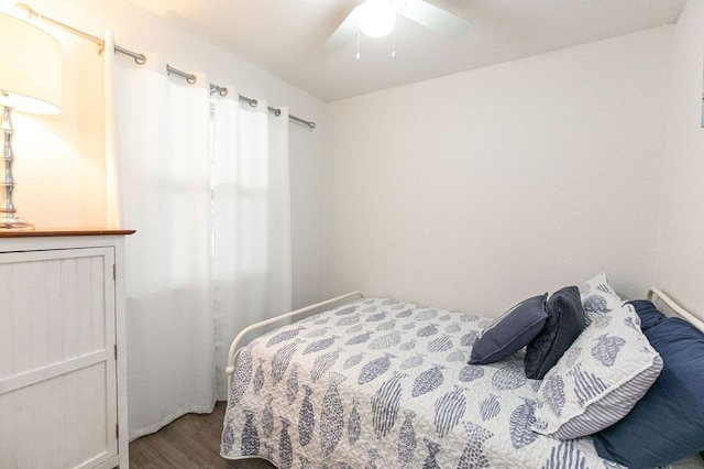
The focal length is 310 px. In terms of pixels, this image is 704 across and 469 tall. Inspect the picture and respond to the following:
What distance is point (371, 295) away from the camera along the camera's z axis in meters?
2.90

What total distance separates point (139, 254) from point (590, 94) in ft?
9.53

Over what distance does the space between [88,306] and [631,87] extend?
304 cm

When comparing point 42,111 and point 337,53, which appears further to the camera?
point 337,53

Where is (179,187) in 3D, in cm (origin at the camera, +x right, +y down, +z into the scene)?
(-107, -29, 193)

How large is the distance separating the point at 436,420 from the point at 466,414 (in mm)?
113

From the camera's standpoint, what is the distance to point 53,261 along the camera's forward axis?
114 cm

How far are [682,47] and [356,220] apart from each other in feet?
7.58

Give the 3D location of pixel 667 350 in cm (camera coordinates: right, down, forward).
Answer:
(105, 39, 104)

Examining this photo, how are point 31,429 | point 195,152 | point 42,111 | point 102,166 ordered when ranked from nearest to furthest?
1. point 31,429
2. point 42,111
3. point 102,166
4. point 195,152

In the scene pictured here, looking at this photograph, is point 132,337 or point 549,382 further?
point 132,337

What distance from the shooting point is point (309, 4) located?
5.49 ft

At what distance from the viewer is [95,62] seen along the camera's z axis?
1608 millimetres

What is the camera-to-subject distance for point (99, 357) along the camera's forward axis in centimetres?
127

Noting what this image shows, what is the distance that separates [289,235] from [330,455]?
1591mm

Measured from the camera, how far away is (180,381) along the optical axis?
198 centimetres

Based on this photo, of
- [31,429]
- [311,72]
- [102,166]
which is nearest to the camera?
[31,429]

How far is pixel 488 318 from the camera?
228 centimetres

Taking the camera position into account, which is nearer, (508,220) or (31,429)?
(31,429)

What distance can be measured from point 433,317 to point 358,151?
1.64 metres

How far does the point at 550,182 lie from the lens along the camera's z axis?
6.90ft

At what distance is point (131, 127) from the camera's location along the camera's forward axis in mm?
1705

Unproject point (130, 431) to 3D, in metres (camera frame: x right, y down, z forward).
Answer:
(-1.25, 1.11, 1.75)
